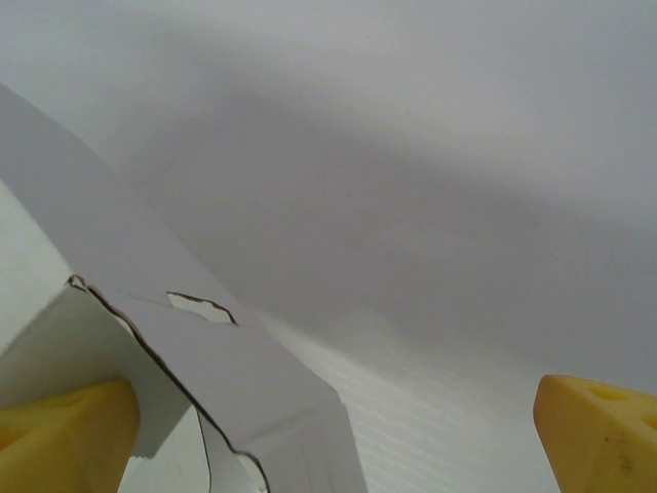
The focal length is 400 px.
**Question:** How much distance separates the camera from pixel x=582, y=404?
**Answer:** ~7.8cm

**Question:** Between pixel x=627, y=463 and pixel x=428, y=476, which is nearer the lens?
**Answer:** Pixel x=627, y=463

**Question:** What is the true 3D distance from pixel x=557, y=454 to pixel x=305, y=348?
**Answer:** ~14.9cm

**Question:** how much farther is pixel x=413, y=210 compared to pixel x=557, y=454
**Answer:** ~14.2cm

